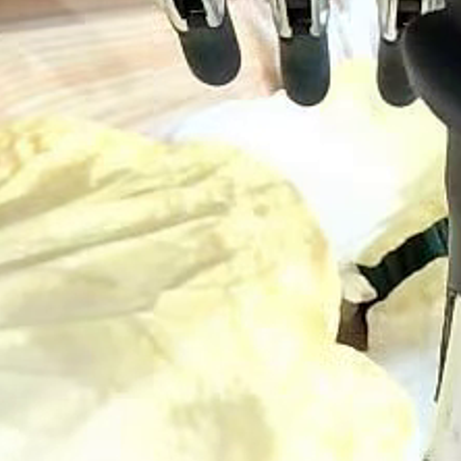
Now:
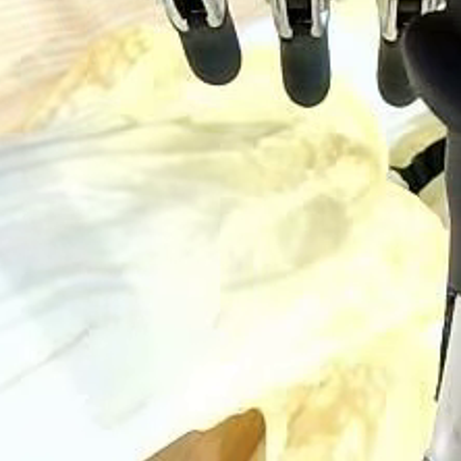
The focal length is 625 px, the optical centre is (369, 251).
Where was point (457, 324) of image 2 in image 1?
on the gripper
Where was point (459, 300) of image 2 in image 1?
on the gripper
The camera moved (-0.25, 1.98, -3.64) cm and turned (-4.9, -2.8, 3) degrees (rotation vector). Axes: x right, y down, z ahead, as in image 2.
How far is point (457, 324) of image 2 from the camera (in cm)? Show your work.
Match in image 1: it moves with the camera, so can't triangulate
Estimated depth ≈ 7.5 cm
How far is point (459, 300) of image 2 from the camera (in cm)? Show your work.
Match in image 1: it moves with the camera, so can't triangulate
Estimated depth ≈ 7.3 cm
